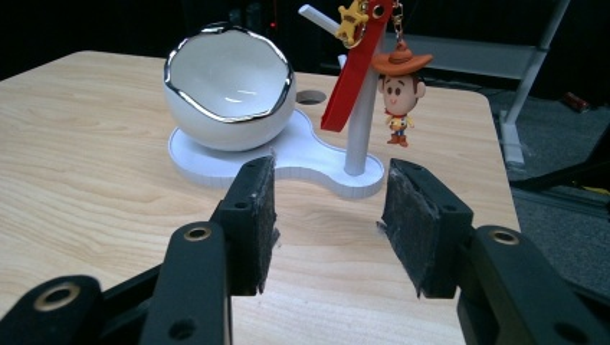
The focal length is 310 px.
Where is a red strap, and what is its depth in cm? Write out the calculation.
Pixel: (348, 85)
Endpoints: (346, 60), (368, 68)
Apparent size = √((368 − 346)² + (68 − 60)²) = 23 px
True size ≈ 1.6 cm
Distance from the camera = focal length × true size ÷ apparent size = 310 × 1.6 ÷ 23 = 21.6 cm
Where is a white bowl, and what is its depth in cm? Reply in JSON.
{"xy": [229, 88], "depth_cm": 36.8}
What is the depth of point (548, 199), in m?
1.15
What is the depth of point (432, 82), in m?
1.91
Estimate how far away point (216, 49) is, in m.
0.33
